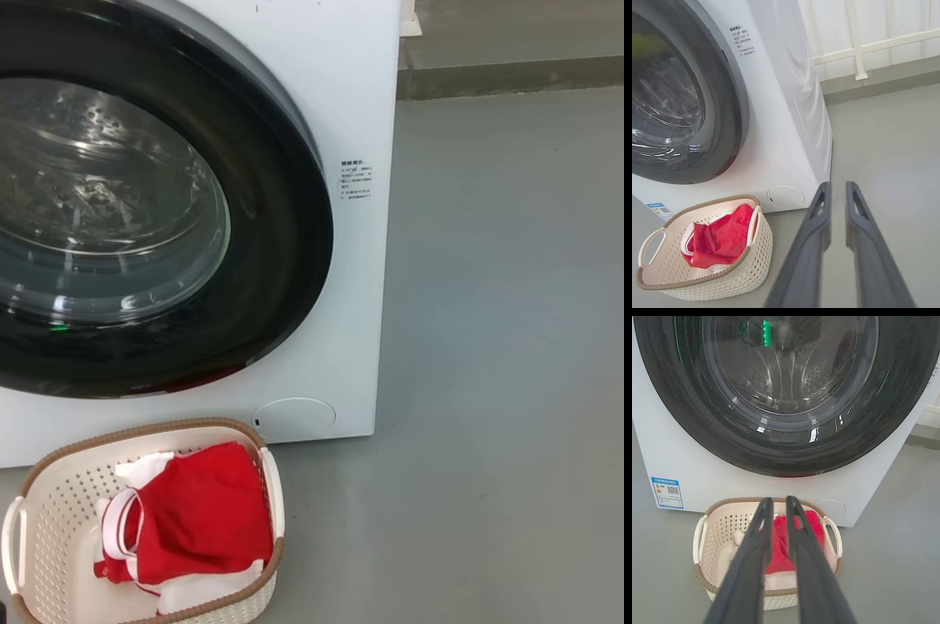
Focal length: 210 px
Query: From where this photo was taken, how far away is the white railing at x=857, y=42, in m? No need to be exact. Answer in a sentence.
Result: The distance from the camera to the white railing at x=857, y=42 comes out to 0.94 meters.
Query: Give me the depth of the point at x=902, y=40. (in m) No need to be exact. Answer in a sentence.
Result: The camera is separated from the point at x=902, y=40 by 0.90 meters.
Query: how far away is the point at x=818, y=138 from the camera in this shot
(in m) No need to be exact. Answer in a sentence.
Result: The distance from the camera to the point at x=818, y=138 is 0.59 meters.
